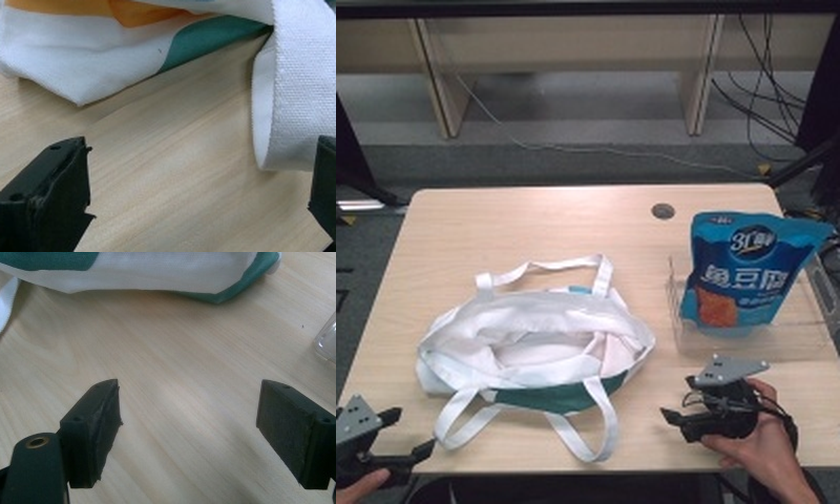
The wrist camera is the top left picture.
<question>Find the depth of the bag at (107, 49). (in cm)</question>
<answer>17.5 cm</answer>
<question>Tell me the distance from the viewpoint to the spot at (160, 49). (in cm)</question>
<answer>16.9 cm</answer>
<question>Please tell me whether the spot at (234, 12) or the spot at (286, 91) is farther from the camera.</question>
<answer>the spot at (234, 12)</answer>
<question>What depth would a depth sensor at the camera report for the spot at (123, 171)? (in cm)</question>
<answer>15.4 cm</answer>
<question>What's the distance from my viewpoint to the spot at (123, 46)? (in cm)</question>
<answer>17.6 cm</answer>
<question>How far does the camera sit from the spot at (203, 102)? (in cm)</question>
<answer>17.5 cm</answer>
